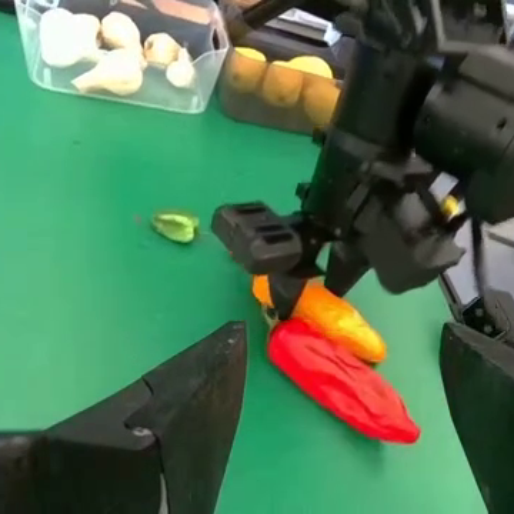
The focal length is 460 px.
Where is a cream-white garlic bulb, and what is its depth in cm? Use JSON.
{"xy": [116, 76], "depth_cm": 46.9}
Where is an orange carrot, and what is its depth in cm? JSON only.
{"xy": [324, 311], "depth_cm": 35.5}
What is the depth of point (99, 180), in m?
0.401
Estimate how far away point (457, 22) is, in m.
0.227
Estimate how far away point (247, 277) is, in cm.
38.9
